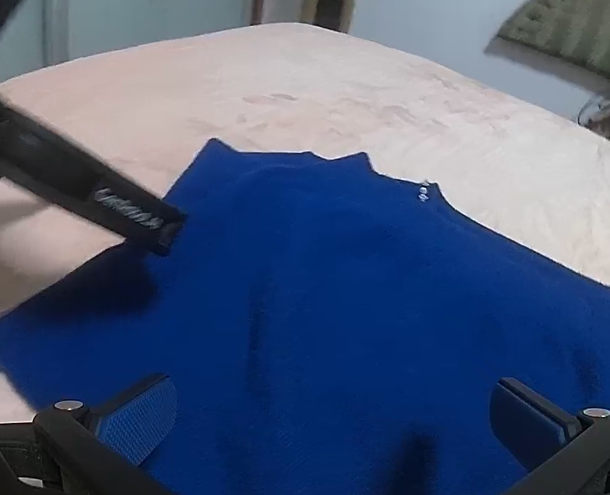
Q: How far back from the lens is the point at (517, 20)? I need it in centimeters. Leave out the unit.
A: 119.7
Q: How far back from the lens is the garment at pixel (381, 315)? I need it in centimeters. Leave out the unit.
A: 24.5
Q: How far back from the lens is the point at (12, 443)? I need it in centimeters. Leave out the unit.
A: 8.0
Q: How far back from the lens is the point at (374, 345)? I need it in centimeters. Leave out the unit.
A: 22.9
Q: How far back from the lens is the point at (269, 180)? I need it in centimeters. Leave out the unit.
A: 31.3
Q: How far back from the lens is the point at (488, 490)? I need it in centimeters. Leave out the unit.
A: 17.6
